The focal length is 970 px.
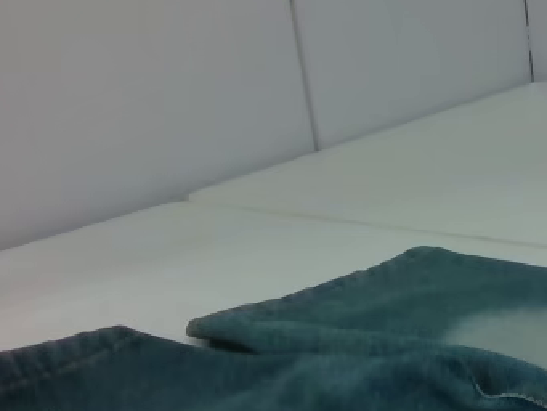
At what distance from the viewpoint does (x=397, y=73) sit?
1.17 metres

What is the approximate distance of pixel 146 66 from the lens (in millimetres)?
1000

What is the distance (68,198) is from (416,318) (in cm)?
51.7

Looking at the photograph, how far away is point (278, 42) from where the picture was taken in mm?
1078

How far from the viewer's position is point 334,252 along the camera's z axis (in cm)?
71.5

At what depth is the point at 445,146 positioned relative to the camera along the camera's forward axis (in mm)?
1020

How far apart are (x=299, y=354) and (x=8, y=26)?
0.56 meters

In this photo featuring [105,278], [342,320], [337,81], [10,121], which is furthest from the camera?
[337,81]

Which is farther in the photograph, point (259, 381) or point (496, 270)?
point (496, 270)

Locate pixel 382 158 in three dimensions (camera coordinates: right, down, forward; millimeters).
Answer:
(115, -51, 1025)

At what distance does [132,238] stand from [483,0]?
0.60m

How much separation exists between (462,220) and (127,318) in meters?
0.26

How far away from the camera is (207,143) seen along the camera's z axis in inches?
41.23

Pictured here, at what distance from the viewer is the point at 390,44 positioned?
3.812 feet

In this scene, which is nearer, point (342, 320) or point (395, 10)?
point (342, 320)

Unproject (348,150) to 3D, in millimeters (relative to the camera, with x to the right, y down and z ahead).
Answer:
(85, -63, 1101)

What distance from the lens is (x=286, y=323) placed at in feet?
1.69

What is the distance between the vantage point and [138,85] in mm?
998

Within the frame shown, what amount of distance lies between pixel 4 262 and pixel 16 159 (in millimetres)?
109

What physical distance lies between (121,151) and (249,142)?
148 millimetres

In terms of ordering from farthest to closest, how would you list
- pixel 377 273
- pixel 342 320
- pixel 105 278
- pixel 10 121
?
1. pixel 10 121
2. pixel 105 278
3. pixel 377 273
4. pixel 342 320

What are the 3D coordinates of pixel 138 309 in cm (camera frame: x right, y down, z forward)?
(-9.2, 7.1, 67.7)

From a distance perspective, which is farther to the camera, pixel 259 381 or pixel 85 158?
pixel 85 158
